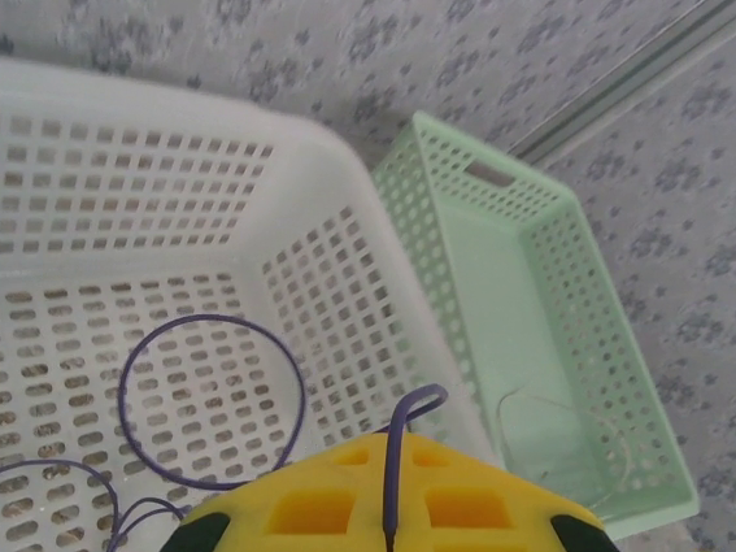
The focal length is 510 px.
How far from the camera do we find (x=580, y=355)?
52.2 centimetres

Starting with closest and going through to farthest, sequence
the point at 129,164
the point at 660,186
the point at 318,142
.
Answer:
1. the point at 129,164
2. the point at 318,142
3. the point at 660,186

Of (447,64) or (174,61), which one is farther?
(447,64)

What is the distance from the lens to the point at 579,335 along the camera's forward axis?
52.8 cm

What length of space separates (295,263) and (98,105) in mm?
139

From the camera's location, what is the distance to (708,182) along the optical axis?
0.57m

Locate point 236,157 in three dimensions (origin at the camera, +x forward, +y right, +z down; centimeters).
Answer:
(27.3, -7.0, -6.3)

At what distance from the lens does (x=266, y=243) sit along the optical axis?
1.061ft

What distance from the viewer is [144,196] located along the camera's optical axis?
10.34 inches

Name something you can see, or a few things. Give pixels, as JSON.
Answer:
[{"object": "thin pale wire", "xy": [570, 426]}]

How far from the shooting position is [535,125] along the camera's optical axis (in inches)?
26.49

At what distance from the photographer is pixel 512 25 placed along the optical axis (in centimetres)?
45.3

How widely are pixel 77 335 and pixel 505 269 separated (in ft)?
1.38

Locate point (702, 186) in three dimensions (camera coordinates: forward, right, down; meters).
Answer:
(0.579, 0.392, -0.105)

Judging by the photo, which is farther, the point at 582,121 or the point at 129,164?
the point at 582,121

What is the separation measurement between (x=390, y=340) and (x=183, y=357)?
11.6 cm

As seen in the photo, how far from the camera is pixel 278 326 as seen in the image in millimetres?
324

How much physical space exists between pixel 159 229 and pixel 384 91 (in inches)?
10.79
